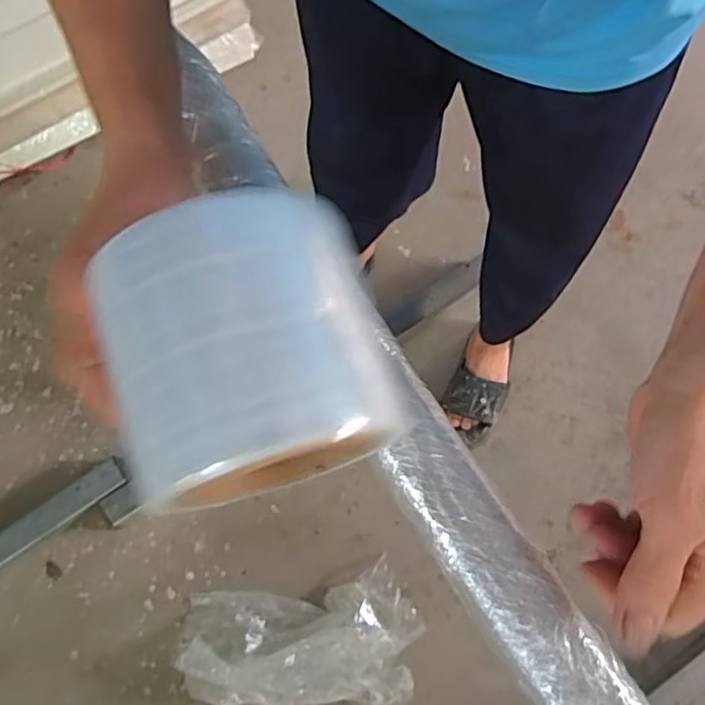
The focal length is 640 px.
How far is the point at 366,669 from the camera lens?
3.202ft

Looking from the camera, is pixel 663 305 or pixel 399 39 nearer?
pixel 399 39

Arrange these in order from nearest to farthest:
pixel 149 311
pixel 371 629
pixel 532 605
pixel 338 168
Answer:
pixel 149 311
pixel 532 605
pixel 338 168
pixel 371 629

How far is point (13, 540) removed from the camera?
1040 millimetres

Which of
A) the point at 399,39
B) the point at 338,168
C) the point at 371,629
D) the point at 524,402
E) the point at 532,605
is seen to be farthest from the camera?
the point at 524,402

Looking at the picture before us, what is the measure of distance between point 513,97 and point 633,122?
0.11 meters

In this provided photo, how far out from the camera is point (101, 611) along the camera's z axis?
1.04 metres

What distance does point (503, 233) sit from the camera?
769 millimetres

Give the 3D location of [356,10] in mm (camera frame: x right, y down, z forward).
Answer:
(5, -305, 591)

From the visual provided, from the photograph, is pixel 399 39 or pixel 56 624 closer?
pixel 399 39

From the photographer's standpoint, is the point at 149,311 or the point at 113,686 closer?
the point at 149,311

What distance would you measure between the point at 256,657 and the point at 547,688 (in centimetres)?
75.4

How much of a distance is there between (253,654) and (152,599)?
0.685ft

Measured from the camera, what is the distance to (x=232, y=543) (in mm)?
1069

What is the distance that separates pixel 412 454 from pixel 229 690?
779mm

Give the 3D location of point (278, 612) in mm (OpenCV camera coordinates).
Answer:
(-116, 416, 1011)

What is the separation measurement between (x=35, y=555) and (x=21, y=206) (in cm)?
65.2

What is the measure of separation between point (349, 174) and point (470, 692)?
2.615 feet

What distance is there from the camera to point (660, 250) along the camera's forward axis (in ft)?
3.88

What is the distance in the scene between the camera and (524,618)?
29.7cm

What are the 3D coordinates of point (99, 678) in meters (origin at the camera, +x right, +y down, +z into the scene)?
(-0.396, 0.515, 1.008)

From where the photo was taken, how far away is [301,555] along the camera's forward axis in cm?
104.7

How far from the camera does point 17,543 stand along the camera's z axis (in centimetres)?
103.8
